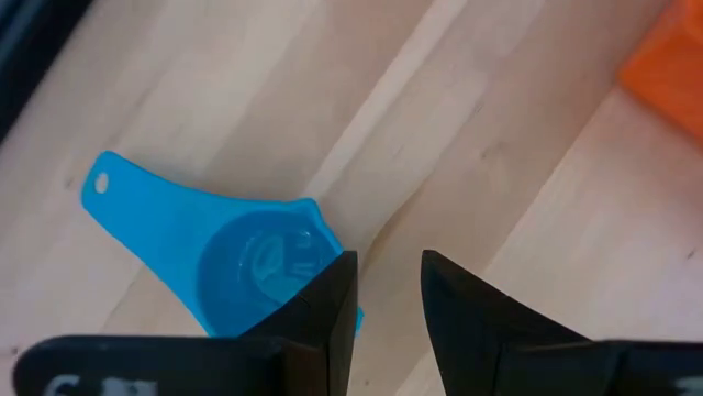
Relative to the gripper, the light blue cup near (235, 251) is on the left.
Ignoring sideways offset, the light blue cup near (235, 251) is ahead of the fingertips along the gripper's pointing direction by 5.3 centimetres.
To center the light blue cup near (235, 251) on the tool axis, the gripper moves 6.6 centimetres left and 2.4 centimetres down.
